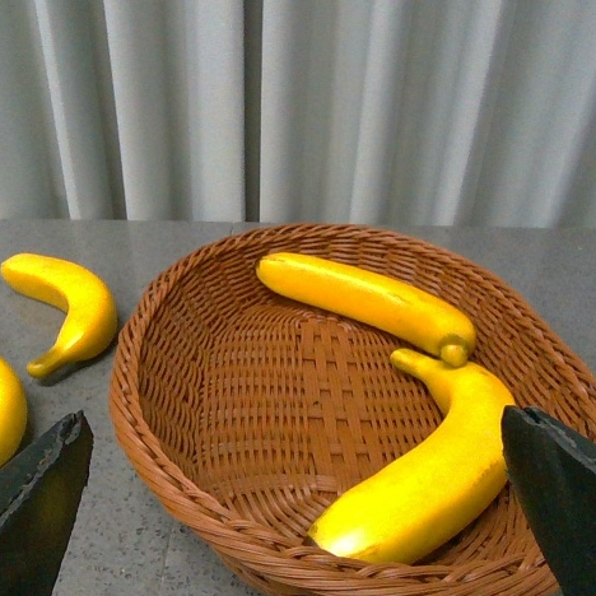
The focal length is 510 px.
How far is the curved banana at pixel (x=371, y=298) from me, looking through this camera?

37.5 centimetres

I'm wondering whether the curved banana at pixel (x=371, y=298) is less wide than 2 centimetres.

no

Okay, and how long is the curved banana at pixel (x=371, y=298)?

17.0 centimetres

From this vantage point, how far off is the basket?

32.5 centimetres

